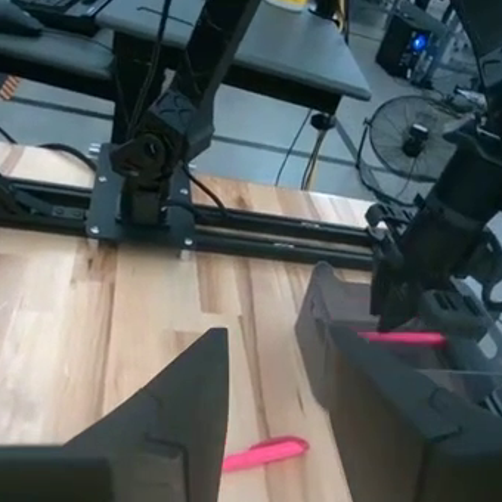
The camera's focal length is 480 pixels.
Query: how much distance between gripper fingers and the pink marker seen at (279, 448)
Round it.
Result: 33 centimetres
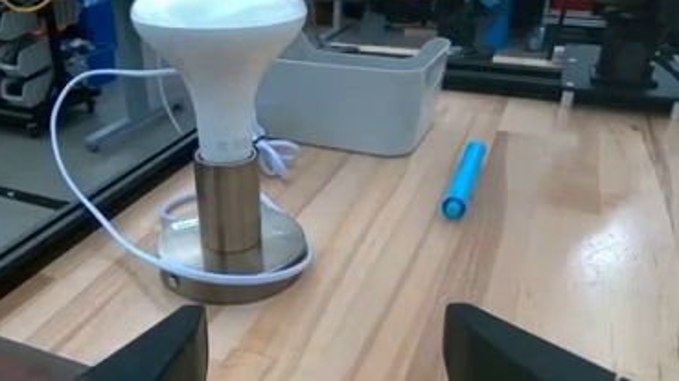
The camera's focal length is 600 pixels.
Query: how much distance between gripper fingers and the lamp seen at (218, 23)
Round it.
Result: 22 centimetres
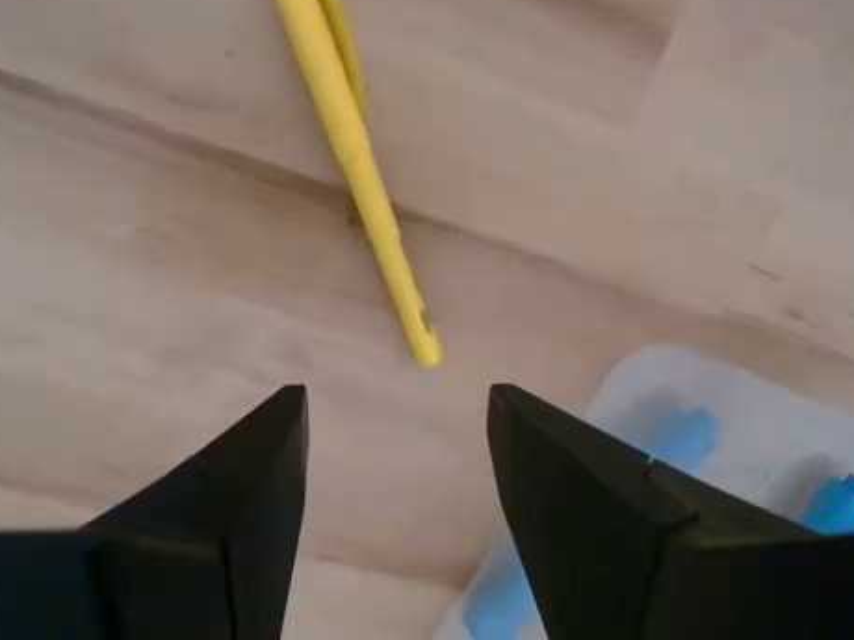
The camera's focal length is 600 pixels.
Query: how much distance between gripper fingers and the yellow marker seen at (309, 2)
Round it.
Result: 12 centimetres
